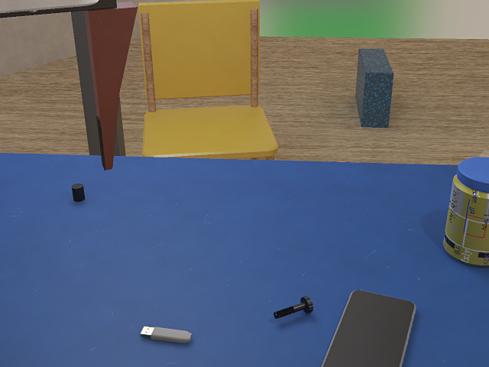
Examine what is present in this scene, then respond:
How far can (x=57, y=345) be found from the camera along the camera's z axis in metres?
0.68

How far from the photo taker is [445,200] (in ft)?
3.12

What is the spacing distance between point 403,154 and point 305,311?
8.215ft

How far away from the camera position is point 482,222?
2.507 ft

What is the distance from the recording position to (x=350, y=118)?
3.53 metres

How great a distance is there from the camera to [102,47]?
383 mm

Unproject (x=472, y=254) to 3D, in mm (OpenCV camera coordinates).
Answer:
(280, 88, 787)

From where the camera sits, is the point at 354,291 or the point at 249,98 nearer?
the point at 354,291

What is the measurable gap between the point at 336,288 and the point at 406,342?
0.12 metres

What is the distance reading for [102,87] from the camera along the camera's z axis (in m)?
0.40

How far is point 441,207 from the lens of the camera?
3.055ft

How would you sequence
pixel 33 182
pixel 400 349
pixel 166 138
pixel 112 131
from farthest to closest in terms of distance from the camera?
pixel 166 138, pixel 33 182, pixel 400 349, pixel 112 131

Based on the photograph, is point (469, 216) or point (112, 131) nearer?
point (112, 131)

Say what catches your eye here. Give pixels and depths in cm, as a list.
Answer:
- plug (166, 334): 67.9 cm
- cap (78, 192): 94.9 cm

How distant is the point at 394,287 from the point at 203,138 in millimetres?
1444

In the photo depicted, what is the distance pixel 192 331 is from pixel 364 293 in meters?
0.20

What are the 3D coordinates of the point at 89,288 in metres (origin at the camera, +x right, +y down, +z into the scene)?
(-0.184, 0.125, 0.765)

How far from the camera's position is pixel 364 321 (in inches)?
27.32
